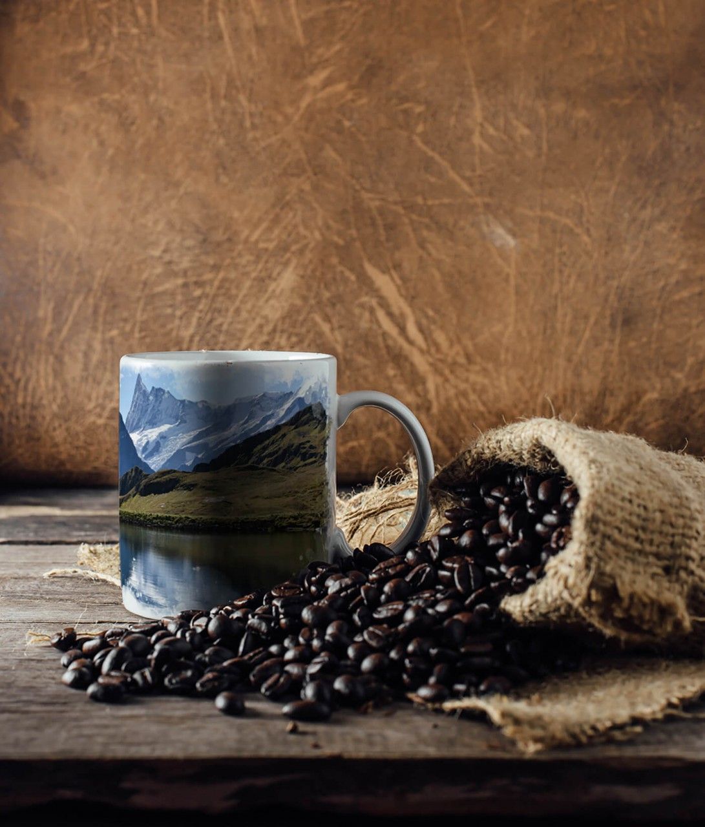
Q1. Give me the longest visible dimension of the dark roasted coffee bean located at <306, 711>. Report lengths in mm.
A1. 14 mm.

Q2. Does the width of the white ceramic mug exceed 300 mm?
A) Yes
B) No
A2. B

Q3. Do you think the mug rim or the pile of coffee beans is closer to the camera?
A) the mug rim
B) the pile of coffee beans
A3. B

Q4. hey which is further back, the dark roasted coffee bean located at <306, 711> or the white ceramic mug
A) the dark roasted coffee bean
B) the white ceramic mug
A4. B

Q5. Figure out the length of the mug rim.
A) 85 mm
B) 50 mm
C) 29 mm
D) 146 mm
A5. A

